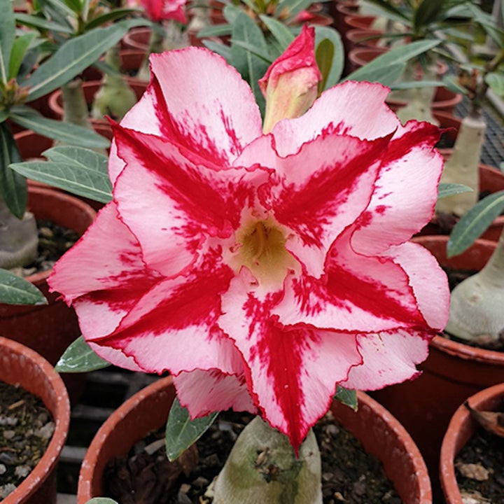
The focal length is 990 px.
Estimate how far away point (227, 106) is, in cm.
23.4
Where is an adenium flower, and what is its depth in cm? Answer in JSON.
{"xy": [262, 246], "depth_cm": 23.3}
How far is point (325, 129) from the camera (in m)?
0.224
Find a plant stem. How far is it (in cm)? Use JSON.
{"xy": [269, 470], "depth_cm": 29.7}
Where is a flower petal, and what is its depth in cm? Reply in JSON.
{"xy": [285, 361], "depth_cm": 22.0}
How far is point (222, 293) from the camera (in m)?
0.225
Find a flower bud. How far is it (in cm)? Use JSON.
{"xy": [291, 81], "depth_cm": 25.5}
